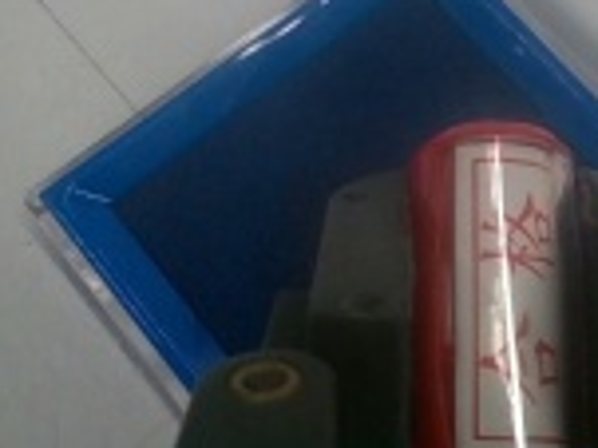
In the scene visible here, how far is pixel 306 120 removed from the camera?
0.480 feet

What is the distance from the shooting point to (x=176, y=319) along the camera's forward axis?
0.139 m

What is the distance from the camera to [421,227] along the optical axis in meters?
0.093

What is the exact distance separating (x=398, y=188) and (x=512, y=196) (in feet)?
0.058

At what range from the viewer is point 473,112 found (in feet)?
0.477

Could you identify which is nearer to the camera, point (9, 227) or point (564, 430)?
point (564, 430)

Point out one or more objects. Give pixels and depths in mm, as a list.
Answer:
- red stamp (489, 299): 86 mm

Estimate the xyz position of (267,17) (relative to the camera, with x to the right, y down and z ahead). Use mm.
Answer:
(-6, -40, 169)

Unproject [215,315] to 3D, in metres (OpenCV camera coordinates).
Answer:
(-0.012, 0.014, 0.139)

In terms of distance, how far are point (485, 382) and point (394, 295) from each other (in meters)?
0.015

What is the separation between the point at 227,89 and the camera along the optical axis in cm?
14.7

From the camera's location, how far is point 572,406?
8.4cm

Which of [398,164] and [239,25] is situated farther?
[239,25]

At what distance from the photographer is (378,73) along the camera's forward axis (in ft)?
0.485

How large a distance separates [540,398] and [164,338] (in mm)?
70

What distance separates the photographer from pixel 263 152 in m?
0.145

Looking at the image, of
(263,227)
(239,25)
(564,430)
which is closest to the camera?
(564,430)

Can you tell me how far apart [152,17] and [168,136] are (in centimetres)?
3.7
